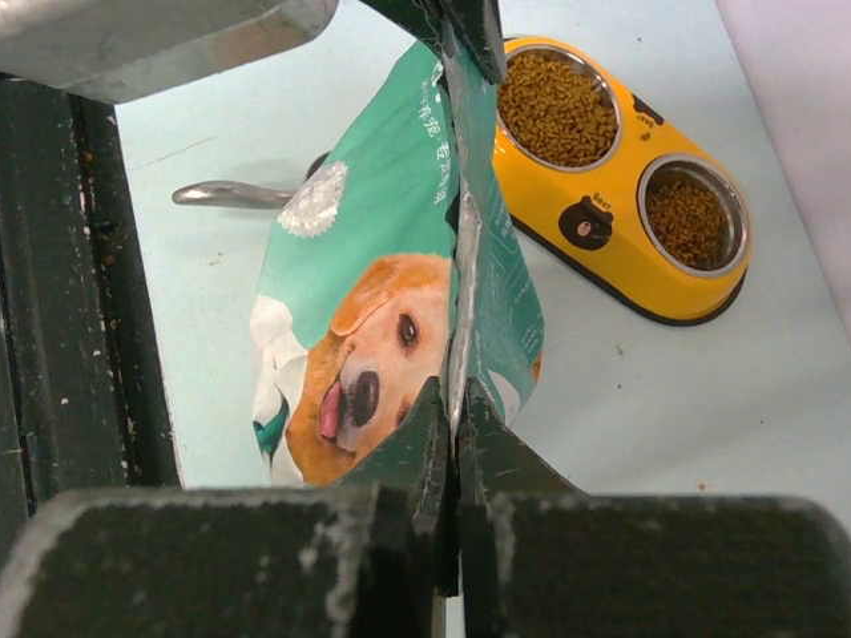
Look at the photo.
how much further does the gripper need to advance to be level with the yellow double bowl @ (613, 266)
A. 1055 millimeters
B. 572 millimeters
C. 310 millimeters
C.
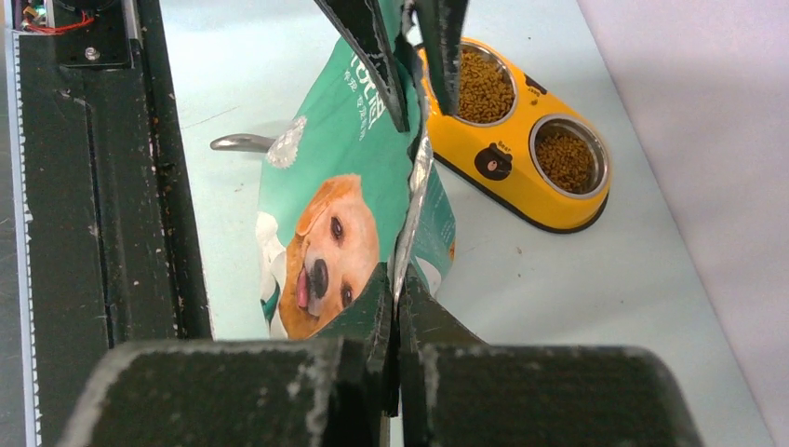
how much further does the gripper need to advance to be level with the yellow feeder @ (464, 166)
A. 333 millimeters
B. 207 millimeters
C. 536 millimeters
A.
